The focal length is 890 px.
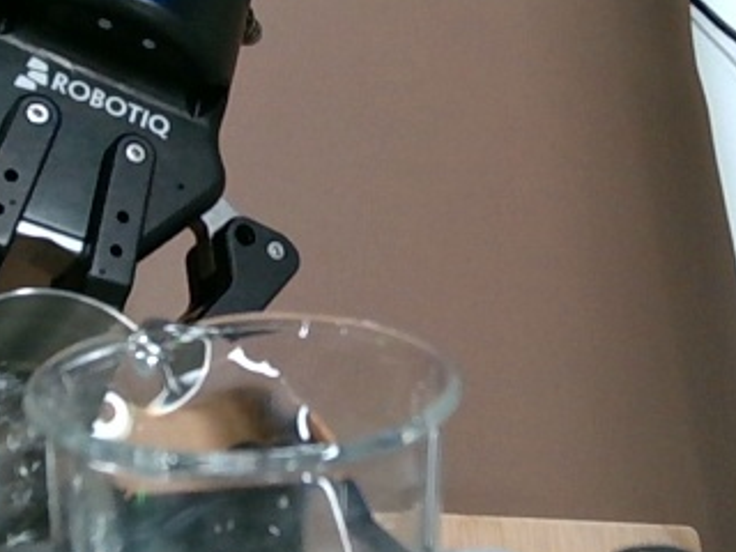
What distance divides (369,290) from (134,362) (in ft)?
0.74

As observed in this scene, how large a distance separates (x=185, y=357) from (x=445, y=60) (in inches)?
12.76

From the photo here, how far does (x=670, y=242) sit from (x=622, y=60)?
121mm

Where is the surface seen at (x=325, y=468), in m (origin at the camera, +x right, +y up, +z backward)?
(-0.005, -0.024, -0.116)

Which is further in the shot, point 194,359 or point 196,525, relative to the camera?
point 194,359

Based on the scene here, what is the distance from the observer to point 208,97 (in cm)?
24.3

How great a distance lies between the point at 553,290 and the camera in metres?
0.45

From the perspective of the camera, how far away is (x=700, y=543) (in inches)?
17.24

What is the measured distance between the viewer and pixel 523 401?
1.360ft

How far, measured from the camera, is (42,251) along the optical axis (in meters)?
0.21

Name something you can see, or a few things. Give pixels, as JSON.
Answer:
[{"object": "beaker", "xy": [247, 525]}]

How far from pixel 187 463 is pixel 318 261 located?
0.27m

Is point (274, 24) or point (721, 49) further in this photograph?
point (721, 49)

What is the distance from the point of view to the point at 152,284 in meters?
0.34

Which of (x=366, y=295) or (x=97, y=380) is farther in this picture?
(x=366, y=295)

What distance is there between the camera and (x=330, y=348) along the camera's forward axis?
0.20 m

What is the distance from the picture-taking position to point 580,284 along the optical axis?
0.46 meters

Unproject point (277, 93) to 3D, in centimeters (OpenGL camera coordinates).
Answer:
(-4.2, 8.5, -40.4)
